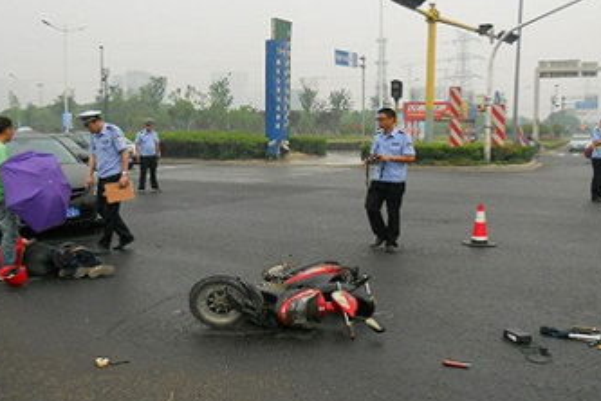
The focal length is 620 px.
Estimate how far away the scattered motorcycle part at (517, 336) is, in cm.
445.3
